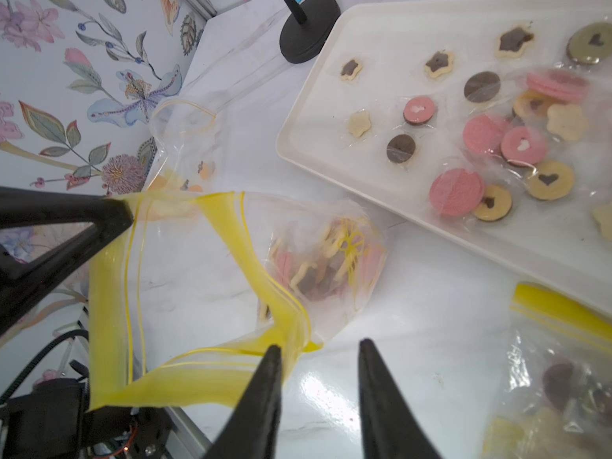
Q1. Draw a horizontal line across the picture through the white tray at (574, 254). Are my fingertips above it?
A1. no

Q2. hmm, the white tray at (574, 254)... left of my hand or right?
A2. right

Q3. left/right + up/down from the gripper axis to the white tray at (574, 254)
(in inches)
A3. right: 7.4 in, down: 0.9 in

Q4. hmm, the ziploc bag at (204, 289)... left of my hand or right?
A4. left

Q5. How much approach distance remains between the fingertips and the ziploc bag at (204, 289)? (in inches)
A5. ~9.9 in

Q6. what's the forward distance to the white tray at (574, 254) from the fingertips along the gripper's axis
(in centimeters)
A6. ~9.9 cm

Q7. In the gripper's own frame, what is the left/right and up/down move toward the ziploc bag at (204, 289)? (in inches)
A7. left: 6.8 in, down: 7.5 in

